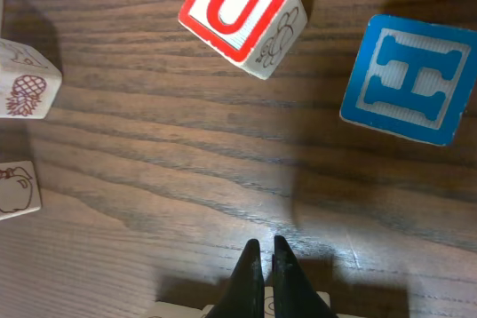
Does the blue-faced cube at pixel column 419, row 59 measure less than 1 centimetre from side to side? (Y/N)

N.

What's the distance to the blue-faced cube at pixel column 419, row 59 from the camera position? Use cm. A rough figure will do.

8 centimetres.

